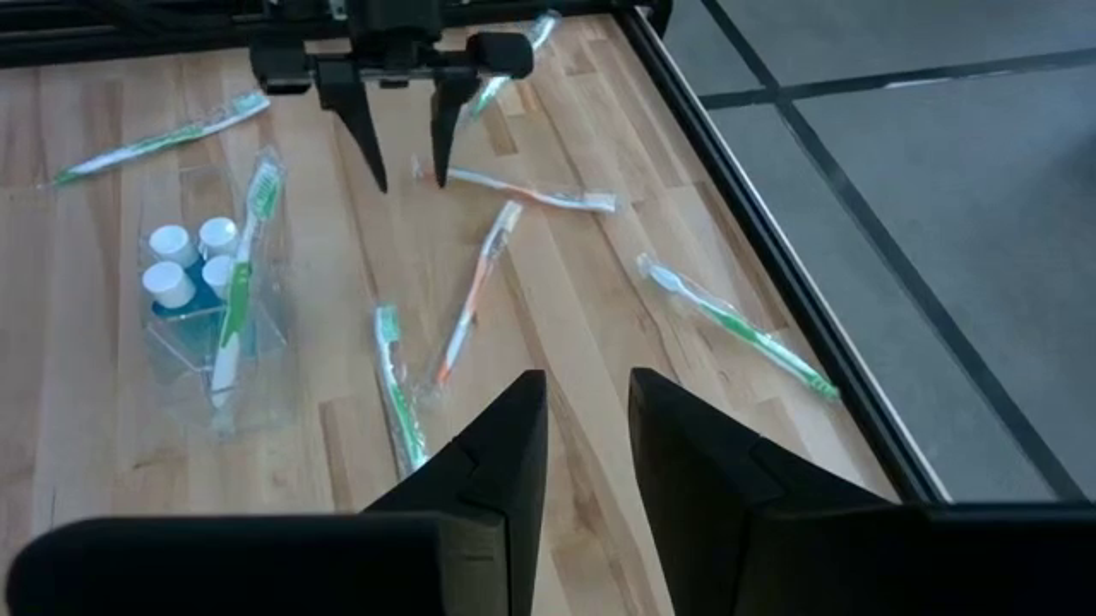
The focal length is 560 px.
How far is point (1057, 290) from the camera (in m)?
1.71
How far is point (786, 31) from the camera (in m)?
2.17
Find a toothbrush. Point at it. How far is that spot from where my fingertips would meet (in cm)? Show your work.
Where the fingertips would meet: at (598, 400), depth ≈ 10.9 cm
Toothbrush: at (675, 284), depth ≈ 48.8 cm
Ahead = object depth - fingertip depth = 48.8 - 10.9 = 37.9 cm
Right of the fingertips ≈ 10.4 cm
Down from the fingertips ≈ -3.6 cm
Total distance = √(ahead² + right² + down²) = √(37.9² + 10.4² + (-3.6)²) = 39.5 cm
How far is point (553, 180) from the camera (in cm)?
54.1
